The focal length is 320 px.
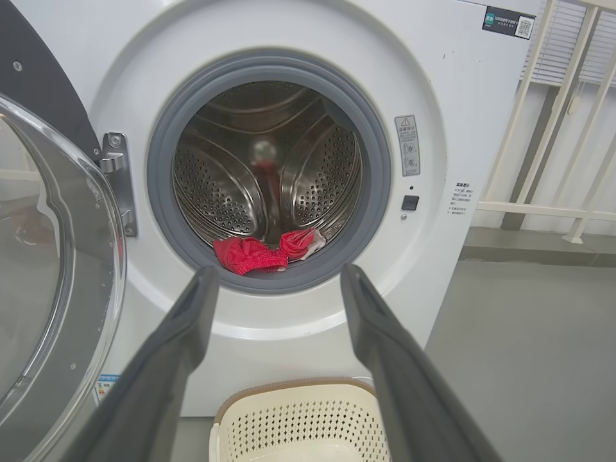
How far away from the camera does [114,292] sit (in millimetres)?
252

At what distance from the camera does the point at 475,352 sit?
2.776ft

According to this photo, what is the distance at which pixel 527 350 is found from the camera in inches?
34.67

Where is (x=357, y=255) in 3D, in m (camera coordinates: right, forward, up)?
(0.071, 0.470, -0.036)

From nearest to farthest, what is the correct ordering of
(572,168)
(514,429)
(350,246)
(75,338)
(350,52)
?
(75,338) < (350,52) < (350,246) < (514,429) < (572,168)

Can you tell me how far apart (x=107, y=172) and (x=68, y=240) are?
12.4cm

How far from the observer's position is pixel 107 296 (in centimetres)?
25.3

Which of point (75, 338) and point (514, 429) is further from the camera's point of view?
point (514, 429)

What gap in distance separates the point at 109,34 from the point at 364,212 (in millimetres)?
367

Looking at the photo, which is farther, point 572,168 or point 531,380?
point 572,168

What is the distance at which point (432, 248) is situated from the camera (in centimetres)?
46.5

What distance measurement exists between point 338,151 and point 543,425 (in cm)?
71.2

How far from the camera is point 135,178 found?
0.372 m

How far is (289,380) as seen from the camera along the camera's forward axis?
0.532m

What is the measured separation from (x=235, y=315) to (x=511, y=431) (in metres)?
0.598

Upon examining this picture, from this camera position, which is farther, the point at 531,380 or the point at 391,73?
the point at 531,380

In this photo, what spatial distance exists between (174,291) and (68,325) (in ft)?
0.578

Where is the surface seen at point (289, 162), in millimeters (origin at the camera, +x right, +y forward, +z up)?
(-44, 733, 162)

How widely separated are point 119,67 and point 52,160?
15.6 centimetres

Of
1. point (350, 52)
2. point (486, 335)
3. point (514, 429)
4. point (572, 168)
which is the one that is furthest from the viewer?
point (572, 168)

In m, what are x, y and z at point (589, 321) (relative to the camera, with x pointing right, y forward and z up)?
(0.875, 1.025, -0.283)

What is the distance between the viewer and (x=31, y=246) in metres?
0.249

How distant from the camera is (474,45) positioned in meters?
0.360
